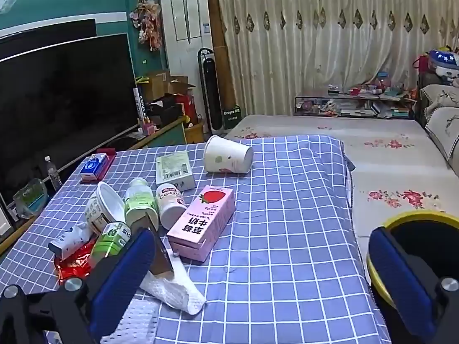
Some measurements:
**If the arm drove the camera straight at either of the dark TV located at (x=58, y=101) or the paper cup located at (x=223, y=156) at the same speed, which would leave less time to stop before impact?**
the paper cup

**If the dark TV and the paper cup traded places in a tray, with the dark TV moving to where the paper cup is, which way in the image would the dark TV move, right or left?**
right

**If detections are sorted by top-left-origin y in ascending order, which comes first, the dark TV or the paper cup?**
the dark TV

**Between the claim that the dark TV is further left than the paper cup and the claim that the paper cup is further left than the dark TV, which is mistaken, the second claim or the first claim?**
the second claim

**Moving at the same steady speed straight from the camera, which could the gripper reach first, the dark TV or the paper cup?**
the paper cup

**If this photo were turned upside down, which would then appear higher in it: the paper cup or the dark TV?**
the paper cup

